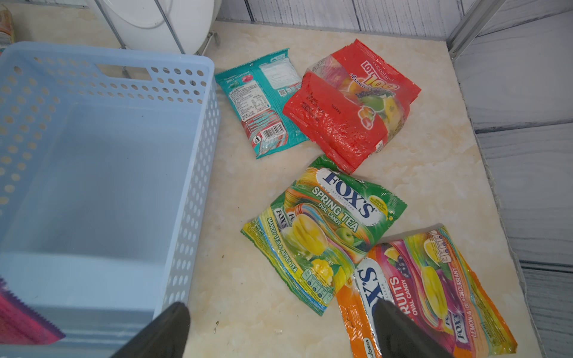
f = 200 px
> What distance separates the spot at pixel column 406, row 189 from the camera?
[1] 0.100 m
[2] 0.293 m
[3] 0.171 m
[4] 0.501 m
[2] 0.293 m
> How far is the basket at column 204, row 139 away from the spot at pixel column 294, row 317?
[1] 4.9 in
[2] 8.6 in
[2] 8.6 in
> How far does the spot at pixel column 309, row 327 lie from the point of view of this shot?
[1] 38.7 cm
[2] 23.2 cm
[2] 23.2 cm
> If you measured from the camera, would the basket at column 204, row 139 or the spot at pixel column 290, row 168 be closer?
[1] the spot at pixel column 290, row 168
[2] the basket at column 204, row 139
[2] the basket at column 204, row 139
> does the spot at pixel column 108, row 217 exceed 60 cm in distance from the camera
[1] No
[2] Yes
[1] No
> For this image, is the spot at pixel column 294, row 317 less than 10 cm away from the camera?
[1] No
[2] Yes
[1] No
